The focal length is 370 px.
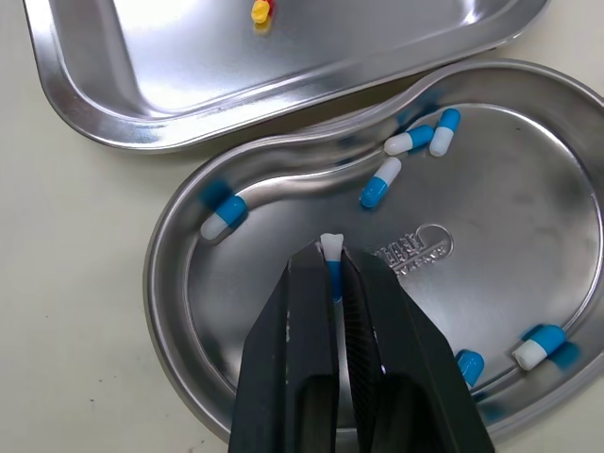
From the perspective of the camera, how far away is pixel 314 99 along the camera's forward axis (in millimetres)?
132

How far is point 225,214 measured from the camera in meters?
0.137

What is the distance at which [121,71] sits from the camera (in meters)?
0.163

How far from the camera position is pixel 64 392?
13.1 centimetres

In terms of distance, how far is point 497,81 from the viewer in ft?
0.465

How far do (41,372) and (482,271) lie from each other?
168 millimetres

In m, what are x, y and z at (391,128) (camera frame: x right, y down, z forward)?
(0.034, -0.039, 0.144)

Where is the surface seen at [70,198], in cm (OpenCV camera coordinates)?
(-9.5, -1.2, 15.0)

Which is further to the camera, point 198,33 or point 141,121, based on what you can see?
point 198,33

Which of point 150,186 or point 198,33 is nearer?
point 150,186

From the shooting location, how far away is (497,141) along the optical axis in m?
0.151

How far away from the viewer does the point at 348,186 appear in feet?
0.482

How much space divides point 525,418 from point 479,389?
0.022m

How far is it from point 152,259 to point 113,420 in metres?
0.061

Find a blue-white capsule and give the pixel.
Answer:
(329,253)

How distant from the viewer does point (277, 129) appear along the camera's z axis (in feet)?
0.450

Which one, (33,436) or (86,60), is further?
(86,60)

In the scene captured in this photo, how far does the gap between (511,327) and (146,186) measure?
150 mm
